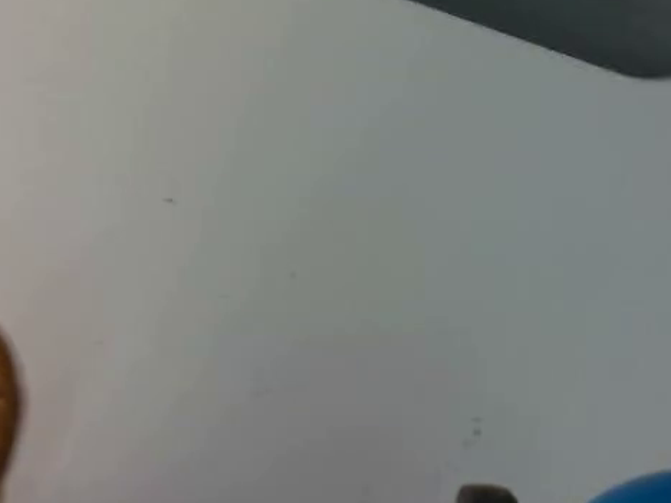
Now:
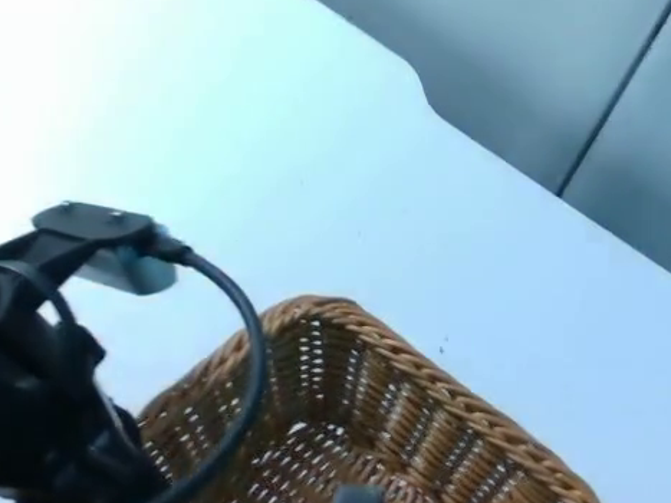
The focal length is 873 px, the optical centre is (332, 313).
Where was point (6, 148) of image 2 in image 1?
out of view
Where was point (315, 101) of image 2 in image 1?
out of view
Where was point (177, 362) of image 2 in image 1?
out of view
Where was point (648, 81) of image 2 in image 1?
out of view
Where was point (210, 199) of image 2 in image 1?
out of view
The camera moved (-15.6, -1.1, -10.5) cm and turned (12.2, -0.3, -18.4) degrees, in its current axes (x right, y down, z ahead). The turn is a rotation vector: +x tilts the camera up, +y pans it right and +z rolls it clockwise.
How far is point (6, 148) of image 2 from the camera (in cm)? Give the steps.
Match in image 1: out of view, so can't triangulate
Depth by eye ≈ 60.7 cm
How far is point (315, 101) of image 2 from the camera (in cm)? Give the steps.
Match in image 1: out of view, so can't triangulate
Depth by eye ≈ 67.8 cm
